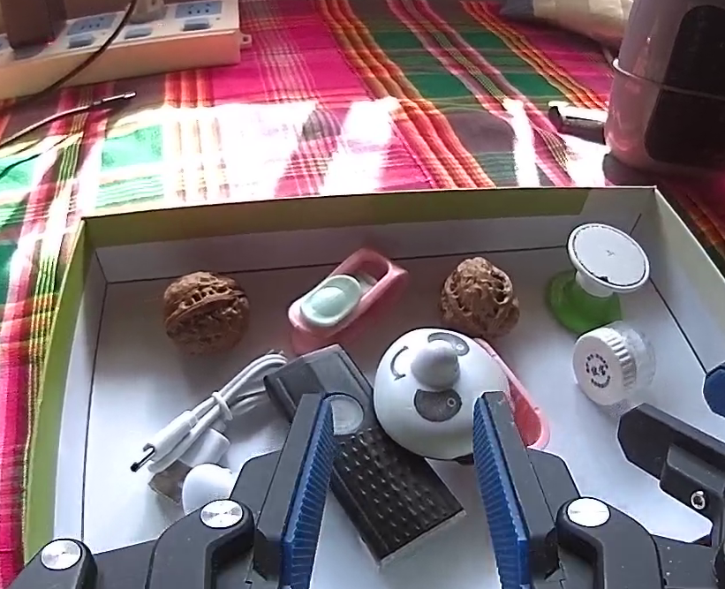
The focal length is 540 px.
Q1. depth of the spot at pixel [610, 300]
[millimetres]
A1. 201

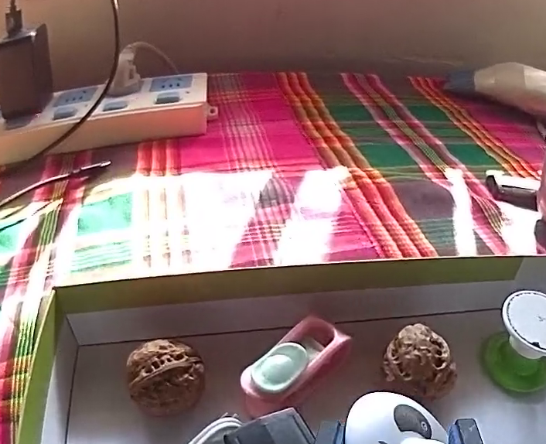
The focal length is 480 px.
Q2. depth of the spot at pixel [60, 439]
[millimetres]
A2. 152

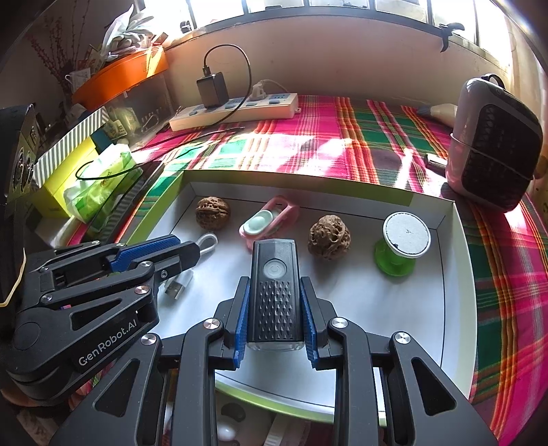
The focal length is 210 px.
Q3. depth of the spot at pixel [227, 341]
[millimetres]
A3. 72

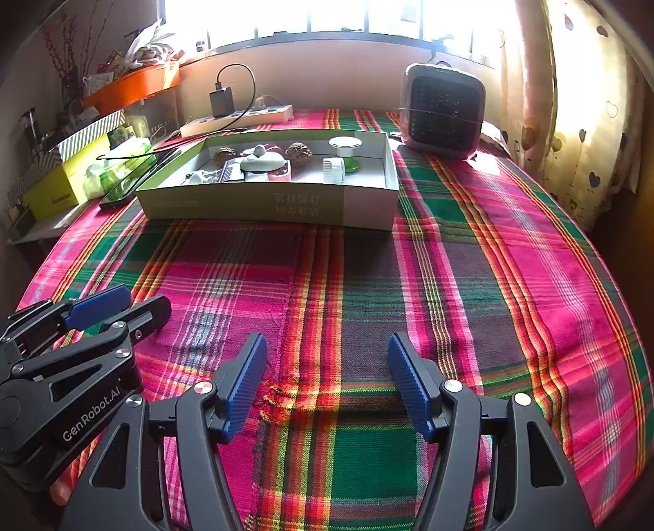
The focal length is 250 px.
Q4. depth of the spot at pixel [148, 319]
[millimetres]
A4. 108

